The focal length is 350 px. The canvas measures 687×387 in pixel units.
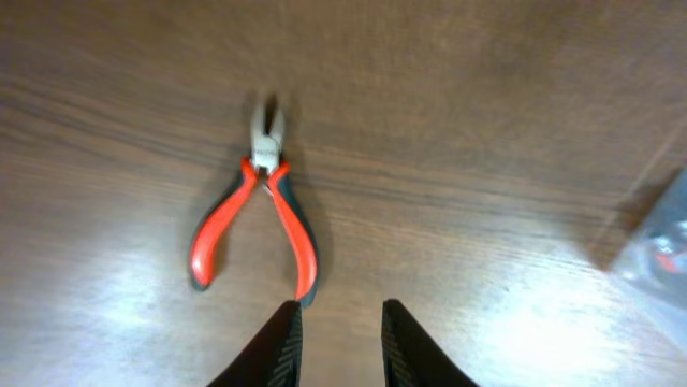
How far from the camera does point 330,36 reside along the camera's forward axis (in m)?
0.161

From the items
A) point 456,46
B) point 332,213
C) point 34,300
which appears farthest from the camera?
point 34,300

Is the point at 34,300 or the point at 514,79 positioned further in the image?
the point at 34,300

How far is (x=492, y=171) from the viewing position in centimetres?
18.0

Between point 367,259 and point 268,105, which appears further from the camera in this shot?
point 367,259

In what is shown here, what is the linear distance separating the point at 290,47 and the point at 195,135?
0.213ft

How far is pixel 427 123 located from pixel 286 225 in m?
0.088

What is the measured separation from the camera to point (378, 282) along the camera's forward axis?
202mm

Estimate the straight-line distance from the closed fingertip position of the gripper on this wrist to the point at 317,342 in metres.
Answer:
0.135

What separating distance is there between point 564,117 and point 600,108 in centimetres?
1.8

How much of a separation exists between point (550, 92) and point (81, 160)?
0.241 m

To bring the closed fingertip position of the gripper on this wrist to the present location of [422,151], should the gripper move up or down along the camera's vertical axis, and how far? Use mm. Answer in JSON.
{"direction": "up", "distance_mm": 56}

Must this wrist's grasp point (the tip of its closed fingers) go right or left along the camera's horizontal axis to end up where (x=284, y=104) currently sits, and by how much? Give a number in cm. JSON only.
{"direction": "left", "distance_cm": 2.8}

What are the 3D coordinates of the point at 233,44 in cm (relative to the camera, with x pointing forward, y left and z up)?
(16.3, 5.2, 7.0)

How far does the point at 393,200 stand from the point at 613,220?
0.121 m

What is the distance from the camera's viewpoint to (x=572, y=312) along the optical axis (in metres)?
0.206

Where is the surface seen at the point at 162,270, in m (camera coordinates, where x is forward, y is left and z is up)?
(0.201, 0.106, -0.044)

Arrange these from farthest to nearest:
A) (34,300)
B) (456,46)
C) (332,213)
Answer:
1. (34,300)
2. (332,213)
3. (456,46)

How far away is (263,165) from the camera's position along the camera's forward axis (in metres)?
0.171

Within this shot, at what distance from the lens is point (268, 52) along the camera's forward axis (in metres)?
0.164

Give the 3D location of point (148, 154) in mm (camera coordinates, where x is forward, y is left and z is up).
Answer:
(180, 102, 21)

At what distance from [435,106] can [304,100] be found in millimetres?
64

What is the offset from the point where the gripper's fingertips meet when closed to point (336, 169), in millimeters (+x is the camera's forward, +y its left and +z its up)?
(86, 3, 47)

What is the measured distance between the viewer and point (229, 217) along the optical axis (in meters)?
0.181

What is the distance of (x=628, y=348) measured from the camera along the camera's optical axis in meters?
0.214

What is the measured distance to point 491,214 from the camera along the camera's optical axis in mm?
187

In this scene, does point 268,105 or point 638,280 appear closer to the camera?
point 268,105
